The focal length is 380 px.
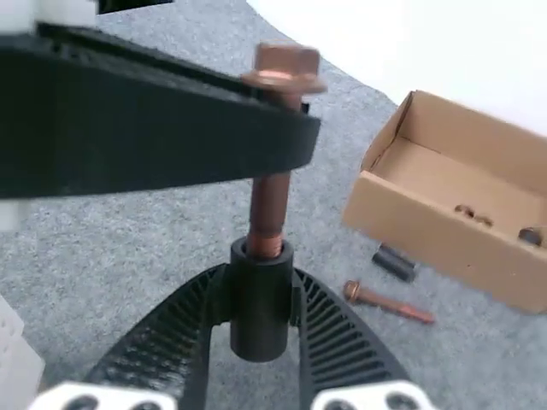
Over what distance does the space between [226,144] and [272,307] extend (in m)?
0.056

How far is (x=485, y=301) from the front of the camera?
341 mm

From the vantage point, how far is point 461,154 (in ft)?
1.533

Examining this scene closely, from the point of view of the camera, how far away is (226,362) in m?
0.275

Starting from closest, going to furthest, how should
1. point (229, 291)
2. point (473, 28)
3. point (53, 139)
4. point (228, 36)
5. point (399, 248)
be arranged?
point (53, 139) < point (229, 291) < point (399, 248) < point (473, 28) < point (228, 36)

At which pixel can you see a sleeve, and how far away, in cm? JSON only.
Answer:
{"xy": [259, 320], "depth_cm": 11.4}

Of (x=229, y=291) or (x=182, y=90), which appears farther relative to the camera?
(x=229, y=291)

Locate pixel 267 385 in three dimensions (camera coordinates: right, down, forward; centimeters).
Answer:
(-0.9, 12.5, 26.8)

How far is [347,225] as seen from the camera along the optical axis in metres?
0.377

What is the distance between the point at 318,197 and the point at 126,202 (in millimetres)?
186

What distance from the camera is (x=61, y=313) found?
279 mm

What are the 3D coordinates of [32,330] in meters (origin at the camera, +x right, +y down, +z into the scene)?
(-0.173, 0.087, 0.268)

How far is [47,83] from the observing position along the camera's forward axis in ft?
0.176

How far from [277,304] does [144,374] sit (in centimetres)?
4.7

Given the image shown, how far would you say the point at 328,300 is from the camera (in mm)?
106

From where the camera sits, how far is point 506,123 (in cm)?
42.5

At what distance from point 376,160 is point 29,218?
0.348 meters
